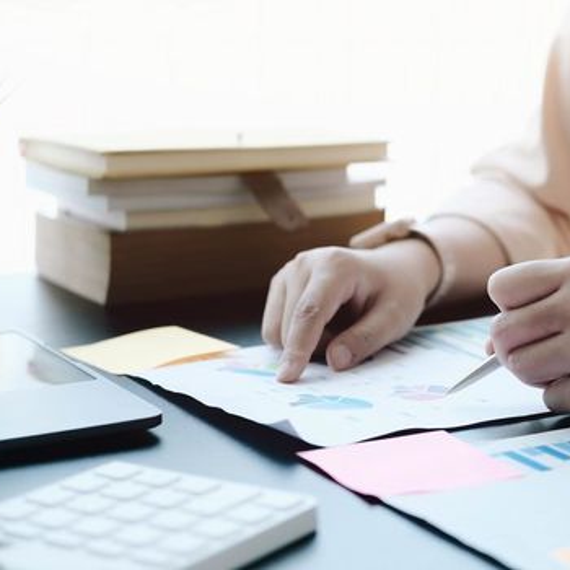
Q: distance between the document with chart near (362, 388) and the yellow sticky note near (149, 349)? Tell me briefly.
~15.9 centimeters
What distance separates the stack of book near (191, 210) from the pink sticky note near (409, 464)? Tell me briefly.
47.0 centimeters or so.
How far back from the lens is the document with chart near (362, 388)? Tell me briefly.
Roughly 97.7 centimeters from the viewpoint.
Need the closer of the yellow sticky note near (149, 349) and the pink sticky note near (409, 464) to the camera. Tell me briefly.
Should be the pink sticky note.
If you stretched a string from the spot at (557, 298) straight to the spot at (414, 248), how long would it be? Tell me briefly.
Looks like 25.7 centimeters.
